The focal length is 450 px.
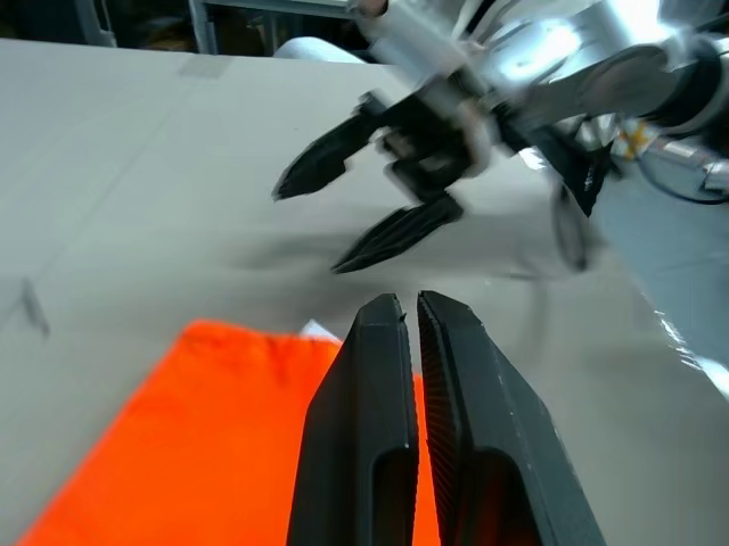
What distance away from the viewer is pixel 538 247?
1.002 feet

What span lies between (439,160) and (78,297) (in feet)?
0.691

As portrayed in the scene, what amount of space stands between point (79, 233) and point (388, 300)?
0.892 ft

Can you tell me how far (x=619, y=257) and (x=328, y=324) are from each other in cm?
20.9

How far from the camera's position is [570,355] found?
24.1 cm

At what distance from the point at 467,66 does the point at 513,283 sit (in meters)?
0.129

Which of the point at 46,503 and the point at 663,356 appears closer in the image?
the point at 46,503

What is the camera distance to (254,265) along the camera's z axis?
268 mm

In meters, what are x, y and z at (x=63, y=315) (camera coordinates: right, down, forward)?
(-0.156, 0.021, 0.231)

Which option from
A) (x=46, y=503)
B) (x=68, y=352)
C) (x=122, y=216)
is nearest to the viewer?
(x=46, y=503)

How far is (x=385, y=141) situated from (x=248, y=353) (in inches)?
5.35

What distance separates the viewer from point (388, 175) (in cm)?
34.4

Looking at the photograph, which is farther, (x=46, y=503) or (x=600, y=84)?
(x=600, y=84)

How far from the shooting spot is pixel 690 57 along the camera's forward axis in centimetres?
24.6

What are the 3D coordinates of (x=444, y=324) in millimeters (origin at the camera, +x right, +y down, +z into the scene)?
(14, 9, 79)

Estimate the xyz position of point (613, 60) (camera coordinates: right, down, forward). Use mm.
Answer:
(130, -112, 231)

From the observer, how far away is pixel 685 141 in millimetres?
296

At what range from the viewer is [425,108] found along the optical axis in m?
0.232

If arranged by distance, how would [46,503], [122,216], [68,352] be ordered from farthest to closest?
[122,216], [68,352], [46,503]

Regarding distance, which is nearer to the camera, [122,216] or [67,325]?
[67,325]

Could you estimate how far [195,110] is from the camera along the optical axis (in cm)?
44.1

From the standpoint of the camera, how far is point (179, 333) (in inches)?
8.93

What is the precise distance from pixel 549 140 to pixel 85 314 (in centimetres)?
27.3
